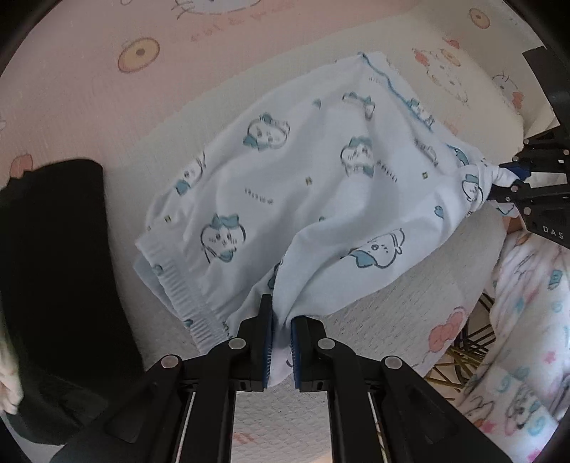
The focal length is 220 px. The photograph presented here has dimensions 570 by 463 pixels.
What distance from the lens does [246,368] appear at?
6.8 cm

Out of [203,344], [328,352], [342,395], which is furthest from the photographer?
[203,344]

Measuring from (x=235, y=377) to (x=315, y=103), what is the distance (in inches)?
7.58

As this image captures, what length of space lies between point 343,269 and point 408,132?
140mm

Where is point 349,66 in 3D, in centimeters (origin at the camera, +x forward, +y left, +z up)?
(17.0, -6.8, 18.3)

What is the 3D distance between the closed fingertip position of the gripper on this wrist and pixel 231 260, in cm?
4.0

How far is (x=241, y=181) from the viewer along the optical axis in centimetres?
14.7

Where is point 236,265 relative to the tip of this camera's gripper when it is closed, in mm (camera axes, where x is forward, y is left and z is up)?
(5, 30, 18)

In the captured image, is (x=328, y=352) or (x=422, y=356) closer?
(x=328, y=352)

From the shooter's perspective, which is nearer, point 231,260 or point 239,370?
point 239,370

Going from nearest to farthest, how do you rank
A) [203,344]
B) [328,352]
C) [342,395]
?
[342,395]
[328,352]
[203,344]

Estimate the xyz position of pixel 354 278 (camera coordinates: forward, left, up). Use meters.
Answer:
(0.114, -0.038, -0.021)

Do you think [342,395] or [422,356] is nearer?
[342,395]

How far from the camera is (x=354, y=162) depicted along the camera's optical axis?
0.148 metres

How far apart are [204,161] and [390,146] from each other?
14.8cm

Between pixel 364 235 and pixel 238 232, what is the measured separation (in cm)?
8.0

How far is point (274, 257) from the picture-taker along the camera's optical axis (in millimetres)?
139

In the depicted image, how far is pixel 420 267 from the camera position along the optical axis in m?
0.175

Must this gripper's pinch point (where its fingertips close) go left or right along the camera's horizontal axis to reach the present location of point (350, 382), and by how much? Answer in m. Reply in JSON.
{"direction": "right", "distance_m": 0.020}

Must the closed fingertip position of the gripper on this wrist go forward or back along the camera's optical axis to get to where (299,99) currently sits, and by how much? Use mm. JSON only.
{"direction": "forward", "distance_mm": 31}

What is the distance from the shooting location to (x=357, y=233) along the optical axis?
0.129 meters

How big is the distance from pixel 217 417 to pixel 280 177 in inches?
5.51

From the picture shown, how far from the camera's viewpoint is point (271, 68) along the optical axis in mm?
183

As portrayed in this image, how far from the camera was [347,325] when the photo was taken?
164 millimetres

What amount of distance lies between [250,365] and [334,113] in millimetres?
182

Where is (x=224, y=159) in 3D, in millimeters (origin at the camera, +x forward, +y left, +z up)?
(151, 44, 60)

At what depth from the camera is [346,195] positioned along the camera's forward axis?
0.141 m
